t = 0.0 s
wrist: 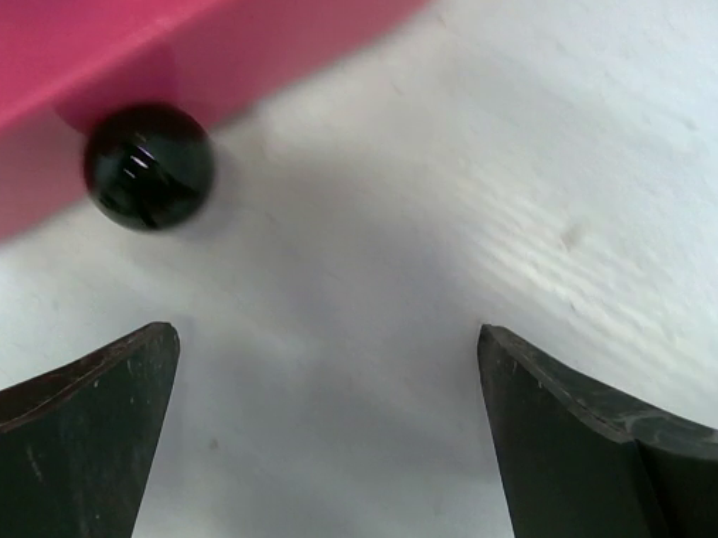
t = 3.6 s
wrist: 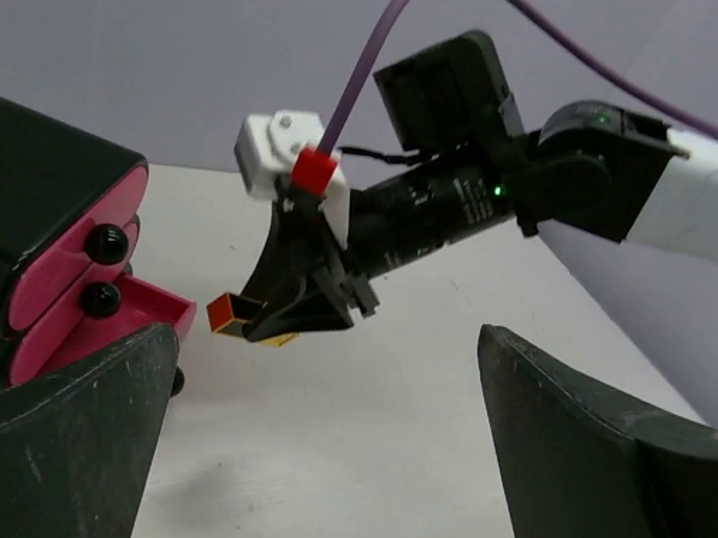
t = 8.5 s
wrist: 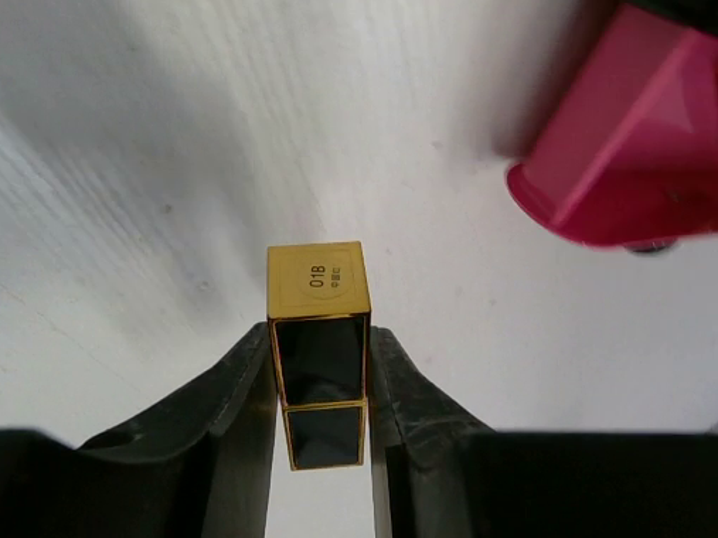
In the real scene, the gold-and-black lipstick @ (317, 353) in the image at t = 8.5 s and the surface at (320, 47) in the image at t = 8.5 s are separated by 8 centimetres, point to point.
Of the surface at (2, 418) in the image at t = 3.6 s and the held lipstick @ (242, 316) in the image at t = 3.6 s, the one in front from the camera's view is the surface at (2, 418) in the image at t = 3.6 s.
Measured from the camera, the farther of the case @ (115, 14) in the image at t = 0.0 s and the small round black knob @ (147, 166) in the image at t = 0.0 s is the case.
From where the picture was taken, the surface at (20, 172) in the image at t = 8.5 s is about 14 centimetres away.
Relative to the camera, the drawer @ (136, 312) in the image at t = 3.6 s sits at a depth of 53 centimetres.
